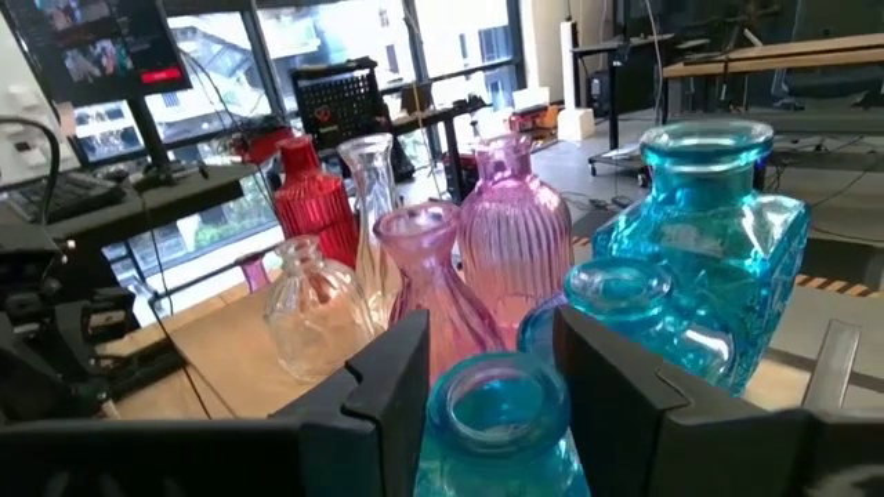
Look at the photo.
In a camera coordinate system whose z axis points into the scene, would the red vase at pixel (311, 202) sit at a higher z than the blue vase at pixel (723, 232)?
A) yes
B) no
A
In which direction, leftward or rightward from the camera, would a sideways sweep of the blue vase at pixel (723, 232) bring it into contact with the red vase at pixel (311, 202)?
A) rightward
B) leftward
B
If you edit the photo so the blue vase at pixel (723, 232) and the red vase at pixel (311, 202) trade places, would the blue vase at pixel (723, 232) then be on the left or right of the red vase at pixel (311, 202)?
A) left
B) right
A
